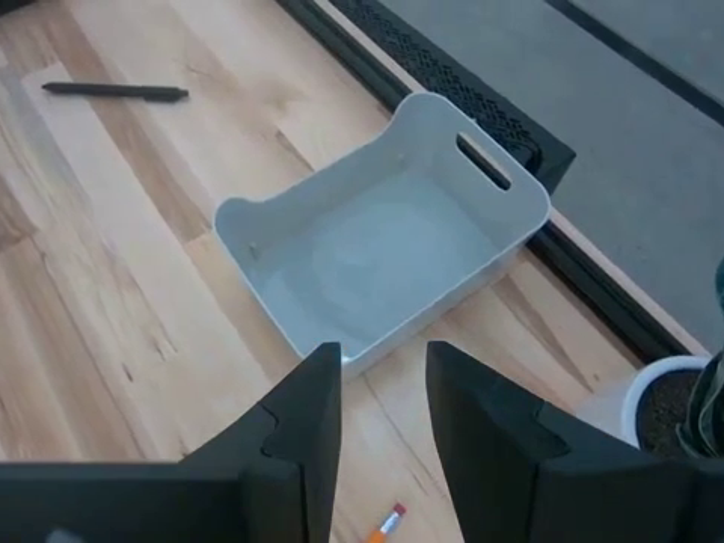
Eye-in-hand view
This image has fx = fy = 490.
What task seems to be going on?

The gripper may be about to pick something up or put something in the tray, but the exact task isn't clear.

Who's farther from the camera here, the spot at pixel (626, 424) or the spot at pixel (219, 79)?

spot at pixel (219, 79)

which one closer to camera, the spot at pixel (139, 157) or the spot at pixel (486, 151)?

spot at pixel (486, 151)

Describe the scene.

A black gripper is held over a wooden tabletop with an empty grey plastic tray in the middle. A black pen lies at the upper left, the eraser end of an orange pencil shows at the bottom, and a plant in a white pot is at the right. Beyond the table's edge is a grey floor.

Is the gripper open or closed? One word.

Open

